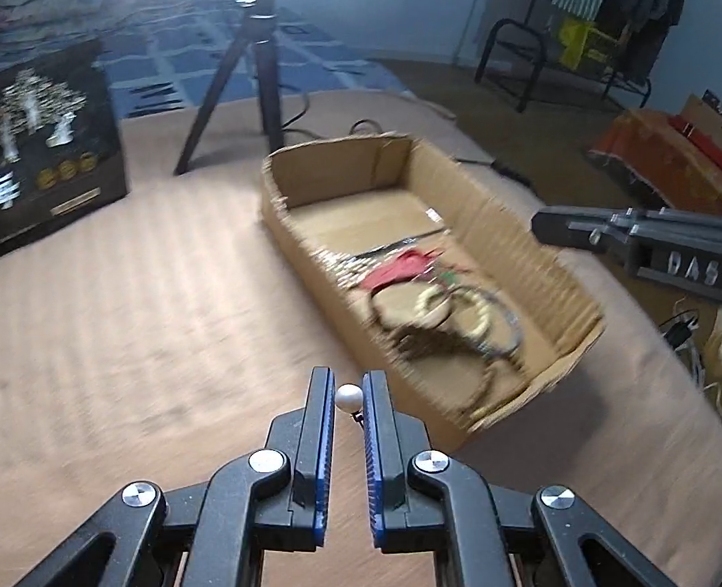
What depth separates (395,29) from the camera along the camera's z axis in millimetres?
1681

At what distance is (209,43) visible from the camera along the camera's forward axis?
69.8cm

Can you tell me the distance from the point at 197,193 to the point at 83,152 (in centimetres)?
12.2

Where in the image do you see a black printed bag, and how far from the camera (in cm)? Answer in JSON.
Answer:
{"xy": [5, 183], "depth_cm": 23.6}

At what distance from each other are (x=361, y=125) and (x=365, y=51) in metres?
1.514

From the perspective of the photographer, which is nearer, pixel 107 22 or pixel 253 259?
pixel 253 259

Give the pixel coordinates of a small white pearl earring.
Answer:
[347,395]

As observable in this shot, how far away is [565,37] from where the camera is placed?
5.420 ft

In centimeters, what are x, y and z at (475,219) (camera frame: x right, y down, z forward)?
(10.6, -6.8, 36.6)

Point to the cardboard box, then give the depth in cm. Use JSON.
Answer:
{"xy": [504, 229], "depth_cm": 34.5}

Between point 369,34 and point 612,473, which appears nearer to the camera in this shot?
point 612,473

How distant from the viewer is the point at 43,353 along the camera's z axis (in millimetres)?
227

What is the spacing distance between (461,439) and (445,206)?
9.73 inches

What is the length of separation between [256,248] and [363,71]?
0.537 metres

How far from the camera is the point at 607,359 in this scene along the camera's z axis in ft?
1.114

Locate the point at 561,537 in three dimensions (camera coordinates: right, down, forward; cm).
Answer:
(3.2, 4.0, 5.2)

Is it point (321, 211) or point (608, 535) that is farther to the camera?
point (321, 211)

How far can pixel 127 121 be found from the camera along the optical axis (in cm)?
42.7

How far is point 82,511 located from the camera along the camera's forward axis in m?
0.173

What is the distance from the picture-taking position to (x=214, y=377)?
255 mm
